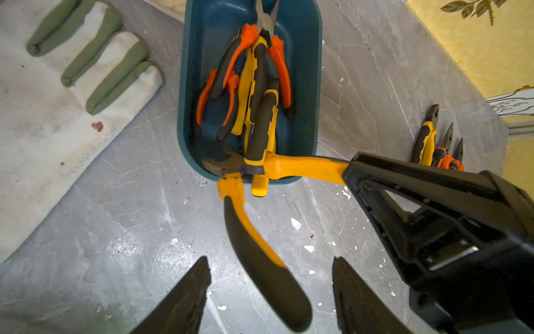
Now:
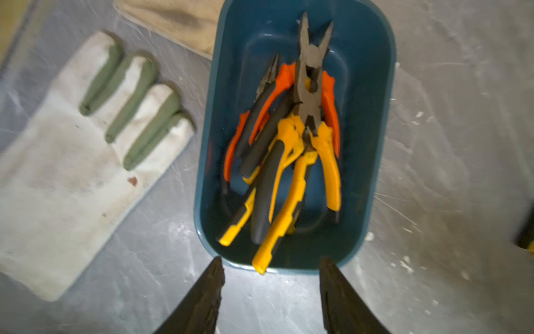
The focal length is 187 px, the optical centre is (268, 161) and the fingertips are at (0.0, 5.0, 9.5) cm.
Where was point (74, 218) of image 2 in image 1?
[21, 169]
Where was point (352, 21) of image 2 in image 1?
[293, 3]
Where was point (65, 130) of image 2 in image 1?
[7, 70]
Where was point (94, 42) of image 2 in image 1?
out of view
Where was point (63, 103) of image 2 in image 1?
[5, 41]
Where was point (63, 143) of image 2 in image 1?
[5, 82]
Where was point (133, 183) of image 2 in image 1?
[98, 128]
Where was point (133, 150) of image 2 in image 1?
[98, 93]
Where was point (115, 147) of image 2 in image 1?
[75, 91]
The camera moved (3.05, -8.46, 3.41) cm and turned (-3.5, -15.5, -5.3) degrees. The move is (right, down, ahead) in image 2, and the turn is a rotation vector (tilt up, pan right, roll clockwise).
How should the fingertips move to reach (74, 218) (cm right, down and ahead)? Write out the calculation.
Match in image 1: (21, 169)
Lens distortion: small
With the camera's turn undone = (21, 169) rotated by (3.5, 15.5, 5.3) degrees = (125, 142)
Parallax in y = 142 - 218 = -76 px
Pixels from centre = 142 - 161 = -19 px
Depth = (focal length * move down - pixels from centre * move ahead) / parallax = (187 * (-8.46) - (-19) * 3.41) / (-76) = (-1582.02 - (-64.79)) / (-76) = -1517.23 / (-76) = 20.0 cm
Right of the camera ≈ -20.9 cm
Down from the camera ≈ 5.7 cm
From the fingertips = (right, down, depth) - fingertips = (-20.9, 5.7, 20.0) - (0.0, 5.0, 9.5) = (-20.9, 0.7, 10.5) cm
Would the fingertips close on that exact spot? no
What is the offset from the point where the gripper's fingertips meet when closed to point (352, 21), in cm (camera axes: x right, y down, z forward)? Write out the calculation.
Match in image 1: (293, 3)
Lens distortion: small, but non-square pixels can throw off triangulation
Depth by eye ≈ 18.5 cm
Right of the camera ≈ 8.3 cm
Down from the camera ≈ -13.1 cm
From the fingertips = (right, down, depth) - fingertips = (8.3, -13.1, 18.5) - (0.0, 5.0, 9.5) = (8.3, -18.1, 9.0) cm
Would the fingertips close on that exact spot? no
